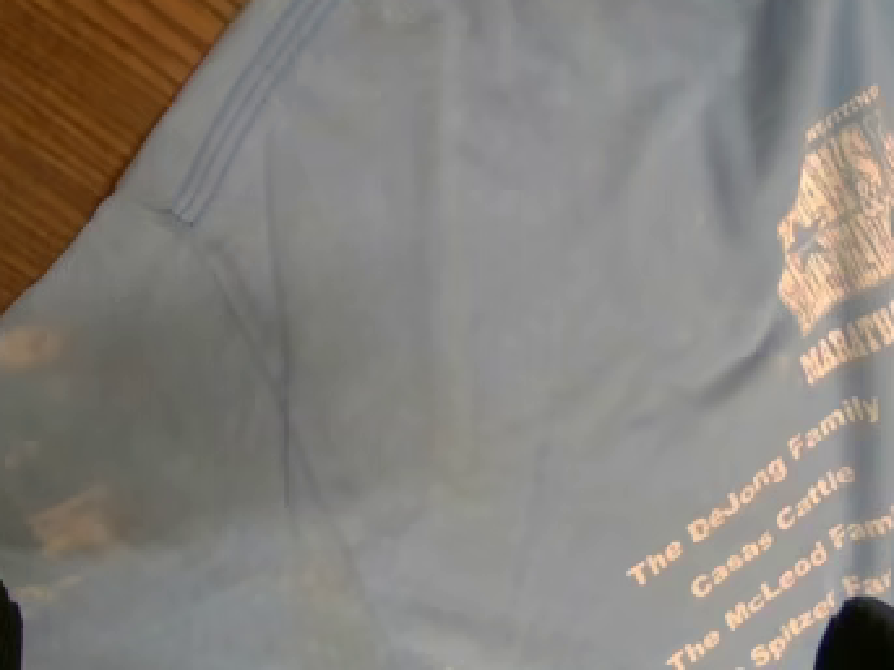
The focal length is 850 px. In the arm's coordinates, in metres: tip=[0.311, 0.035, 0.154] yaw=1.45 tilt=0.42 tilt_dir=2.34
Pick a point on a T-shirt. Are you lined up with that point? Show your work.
T-shirt: at (645, 301)
Spot straight below the gripper: (273, 372)
Offset right in the picture ≈ 0.119 m
Offset up in the picture ≈ 0.018 m
Picture right, in the arm's axes = (cos(yaw), sin(yaw)) = (cos(1.45), sin(1.45)) = (0.121, 0.993)
Picture up, in the arm's axes = (-sin(yaw), cos(yaw)) = (-0.993, 0.121)
Move = offset right * picture right + offset up * picture up = 0.119 * (0.121, 0.993) + 0.018 * (-0.993, 0.121) = (-0.003, 0.120) m
New position = tip + move = (0.311, 0.035) + (-0.003, 0.120) = (0.308, 0.155) m
Length of the move = sqrt((-0.003)^2 + 0.120^2) = 0.120 m
Lined up (within 0.02 m)? 0.120 >= 0.02, so no
